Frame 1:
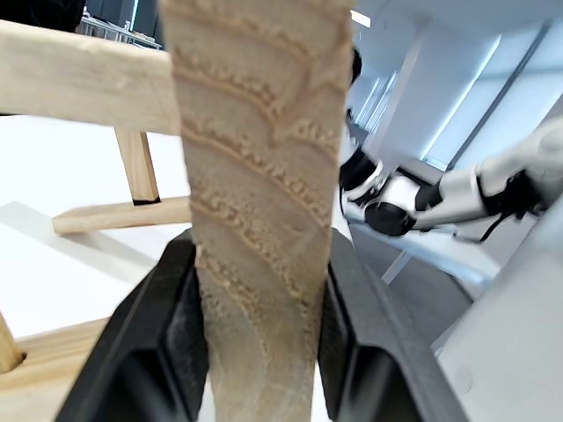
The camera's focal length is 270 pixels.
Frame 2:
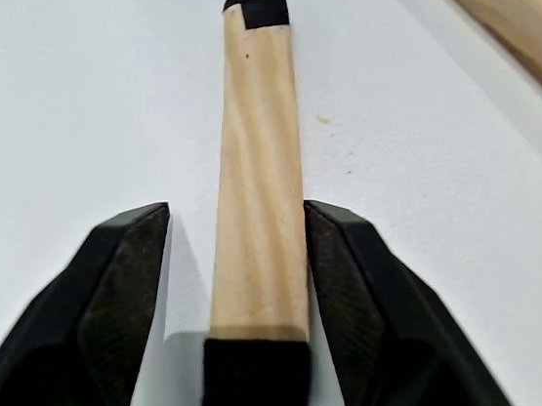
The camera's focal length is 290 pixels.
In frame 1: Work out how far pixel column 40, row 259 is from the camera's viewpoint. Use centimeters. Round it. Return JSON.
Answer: {"value_cm": 25}
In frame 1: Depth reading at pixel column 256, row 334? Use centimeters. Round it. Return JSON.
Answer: {"value_cm": 7}
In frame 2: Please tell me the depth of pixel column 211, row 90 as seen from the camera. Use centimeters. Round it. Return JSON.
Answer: {"value_cm": 12}
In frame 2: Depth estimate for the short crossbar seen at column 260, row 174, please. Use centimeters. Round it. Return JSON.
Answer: {"value_cm": 10}
